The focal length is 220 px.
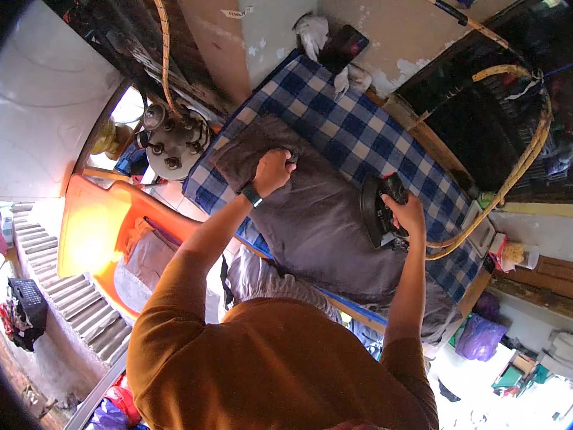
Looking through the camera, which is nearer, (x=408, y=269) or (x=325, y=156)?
(x=408, y=269)

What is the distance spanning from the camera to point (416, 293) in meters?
0.362

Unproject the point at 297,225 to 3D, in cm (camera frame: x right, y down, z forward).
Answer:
(2.7, 2.6, 53.0)

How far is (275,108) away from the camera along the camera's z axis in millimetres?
510

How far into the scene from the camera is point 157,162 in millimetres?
710

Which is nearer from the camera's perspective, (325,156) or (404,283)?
(404,283)

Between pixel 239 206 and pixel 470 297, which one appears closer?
pixel 239 206

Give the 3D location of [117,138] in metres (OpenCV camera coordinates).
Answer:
(-1.018, -0.441, 0.972)

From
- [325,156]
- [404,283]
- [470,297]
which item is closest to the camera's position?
[404,283]

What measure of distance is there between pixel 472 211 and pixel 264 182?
70.6 centimetres

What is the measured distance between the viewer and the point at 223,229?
38.2cm

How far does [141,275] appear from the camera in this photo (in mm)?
769

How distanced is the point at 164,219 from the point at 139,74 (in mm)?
639

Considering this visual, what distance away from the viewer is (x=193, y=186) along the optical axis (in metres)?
0.536

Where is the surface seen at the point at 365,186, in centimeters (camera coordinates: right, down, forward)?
(20.6, -7.4, 55.1)

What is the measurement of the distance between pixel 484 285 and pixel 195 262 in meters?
1.039

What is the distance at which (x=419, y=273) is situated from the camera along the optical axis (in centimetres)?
37.5

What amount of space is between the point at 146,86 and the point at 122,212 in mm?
523

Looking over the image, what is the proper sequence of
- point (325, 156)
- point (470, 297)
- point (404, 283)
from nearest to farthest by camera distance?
1. point (404, 283)
2. point (325, 156)
3. point (470, 297)

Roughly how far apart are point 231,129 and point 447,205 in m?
0.675

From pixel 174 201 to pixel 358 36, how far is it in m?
1.237

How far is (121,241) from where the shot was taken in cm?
81.1

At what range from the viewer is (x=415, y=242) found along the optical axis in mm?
401
